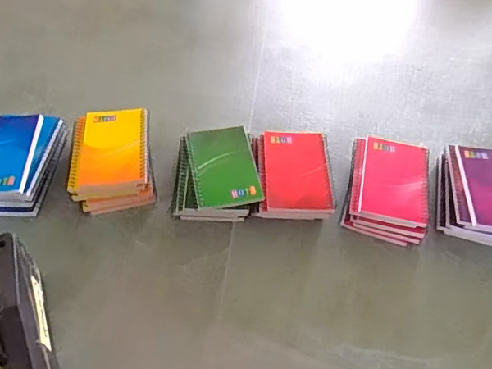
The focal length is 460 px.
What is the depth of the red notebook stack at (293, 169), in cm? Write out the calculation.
Opposite edges: (294, 132), (294, 219)
Physical size ≈ 11.4 cm
Apparent size = 219 - 132 = 87 px
Depth = focal length · physical size / apparent size = 460 · 11.4 / 87 = 60.3 cm
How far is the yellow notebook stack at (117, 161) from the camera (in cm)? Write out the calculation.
Opposite edges: (111, 110), (111, 212)
Physical size ≈ 13.3 cm
Apparent size = 212 - 110 = 102 px
Depth = focal length · physical size / apparent size = 460 · 13.3 / 102 = 60.0 cm
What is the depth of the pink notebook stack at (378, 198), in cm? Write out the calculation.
Opposite edges: (385, 138), (385, 241)
Physical size ≈ 13.1 cm
Apparent size = 241 - 138 = 103 px
Depth = focal length · physical size / apparent size = 460 · 13.1 / 103 = 58.5 cm
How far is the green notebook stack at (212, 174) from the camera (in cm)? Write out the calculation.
Opposite edges: (219, 128), (218, 221)
Physical size ≈ 12.1 cm
Apparent size = √((219 - 218)² + (221 - 128)²) = 93 px
Depth = focal length · physical size / apparent size = 460 · 12.1 / 93 = 59.8 cm
